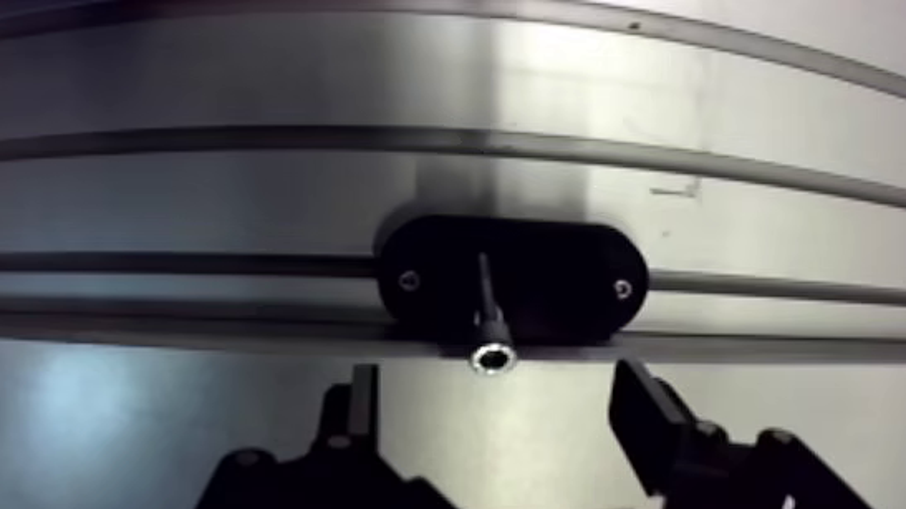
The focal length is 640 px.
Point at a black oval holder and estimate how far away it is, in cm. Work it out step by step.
Pixel: (575, 286)
Edge pixels: (377, 278), (649, 287)
Size in the image = √((649 − 377)² + (287 − 278)²) = 272 px
True size ≈ 10.4 cm
Depth = focal length × true size / size in the image = 640 × 10.4 / 272 = 24.5 cm
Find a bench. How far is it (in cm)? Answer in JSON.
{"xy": [186, 199], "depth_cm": 22.9}
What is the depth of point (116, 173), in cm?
22.3
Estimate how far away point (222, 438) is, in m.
0.267
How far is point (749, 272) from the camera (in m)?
0.236
